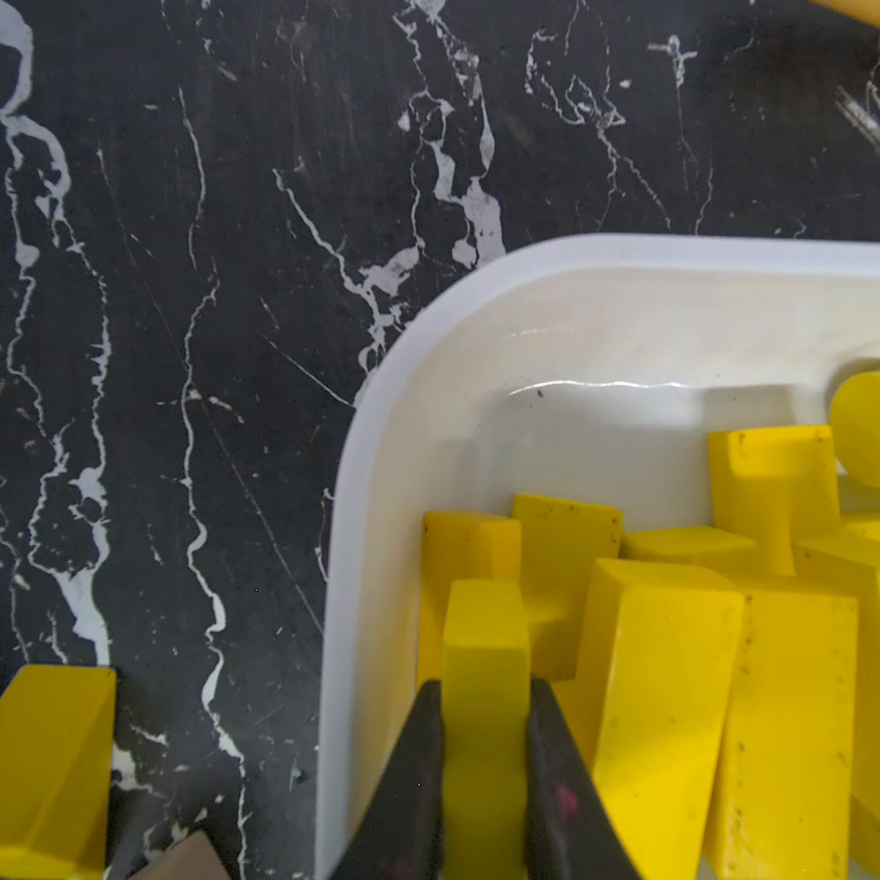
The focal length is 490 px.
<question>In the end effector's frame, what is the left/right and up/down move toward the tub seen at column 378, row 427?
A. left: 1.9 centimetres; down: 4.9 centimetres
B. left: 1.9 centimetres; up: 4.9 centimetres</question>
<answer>B</answer>
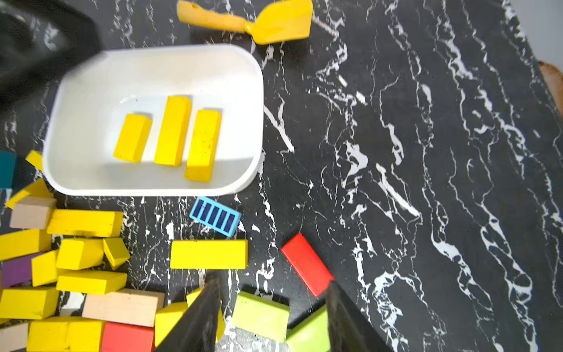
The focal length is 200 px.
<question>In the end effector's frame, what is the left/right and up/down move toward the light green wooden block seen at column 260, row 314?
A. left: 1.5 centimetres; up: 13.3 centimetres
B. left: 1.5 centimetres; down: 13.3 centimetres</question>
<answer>B</answer>
